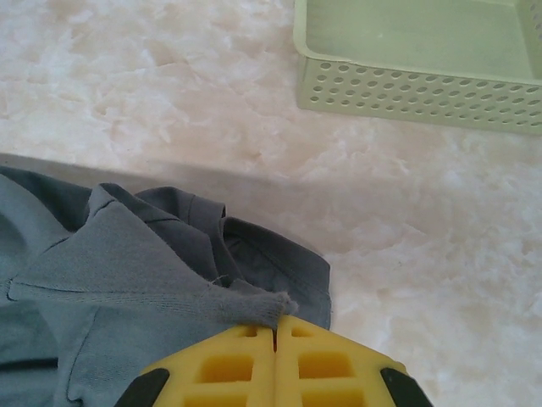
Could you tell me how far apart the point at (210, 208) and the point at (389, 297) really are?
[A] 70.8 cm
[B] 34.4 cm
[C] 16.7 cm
C

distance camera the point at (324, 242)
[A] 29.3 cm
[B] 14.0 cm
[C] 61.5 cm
A

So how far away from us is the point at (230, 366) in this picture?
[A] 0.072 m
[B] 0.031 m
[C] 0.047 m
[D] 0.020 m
A

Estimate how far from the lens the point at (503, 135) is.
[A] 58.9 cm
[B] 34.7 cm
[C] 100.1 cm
B

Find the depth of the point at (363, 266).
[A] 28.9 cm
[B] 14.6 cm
A

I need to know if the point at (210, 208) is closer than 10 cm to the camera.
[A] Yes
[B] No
B

